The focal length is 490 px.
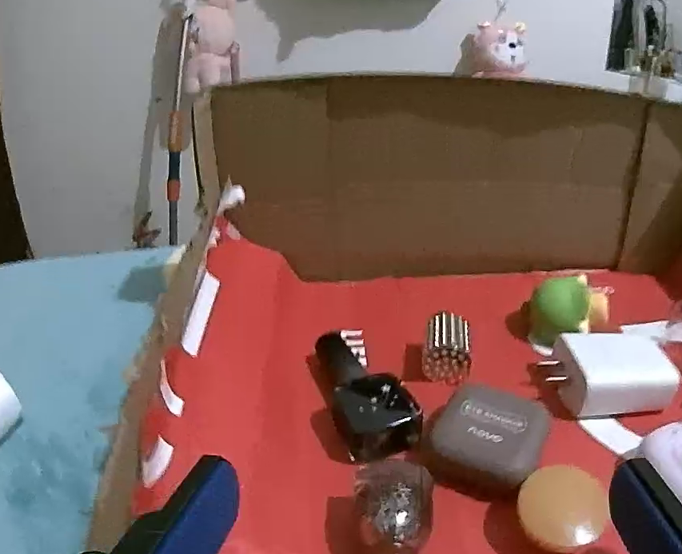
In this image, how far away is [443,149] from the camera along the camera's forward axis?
29.4cm

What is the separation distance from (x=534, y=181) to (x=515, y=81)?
0.070 m

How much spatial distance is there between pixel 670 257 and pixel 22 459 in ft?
1.519

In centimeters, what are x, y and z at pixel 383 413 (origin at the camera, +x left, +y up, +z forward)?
(-1.7, -5.8, 20.4)

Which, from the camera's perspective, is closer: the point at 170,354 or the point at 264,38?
the point at 170,354

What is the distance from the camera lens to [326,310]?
12.15 inches

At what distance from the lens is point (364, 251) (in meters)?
0.328

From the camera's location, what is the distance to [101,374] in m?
0.266

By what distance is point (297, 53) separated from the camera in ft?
3.821

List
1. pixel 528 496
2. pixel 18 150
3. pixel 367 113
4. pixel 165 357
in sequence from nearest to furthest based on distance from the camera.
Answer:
pixel 528 496 → pixel 165 357 → pixel 367 113 → pixel 18 150

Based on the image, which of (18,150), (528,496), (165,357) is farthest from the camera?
(18,150)

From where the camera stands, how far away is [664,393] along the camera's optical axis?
0.679 feet

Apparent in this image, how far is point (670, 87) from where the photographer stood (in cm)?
110.4

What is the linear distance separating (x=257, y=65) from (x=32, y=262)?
932mm

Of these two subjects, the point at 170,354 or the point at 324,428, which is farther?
the point at 324,428

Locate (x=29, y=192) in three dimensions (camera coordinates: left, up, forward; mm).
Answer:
(979, 282, 1306)

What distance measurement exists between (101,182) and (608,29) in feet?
4.908

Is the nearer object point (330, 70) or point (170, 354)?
point (170, 354)

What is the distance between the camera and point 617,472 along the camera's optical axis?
9.2 centimetres

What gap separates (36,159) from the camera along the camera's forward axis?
4.129 feet

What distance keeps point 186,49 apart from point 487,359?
3.532 ft

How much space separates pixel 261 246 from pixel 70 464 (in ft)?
0.582

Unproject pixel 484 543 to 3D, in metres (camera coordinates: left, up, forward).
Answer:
(-0.053, -0.103, 0.165)
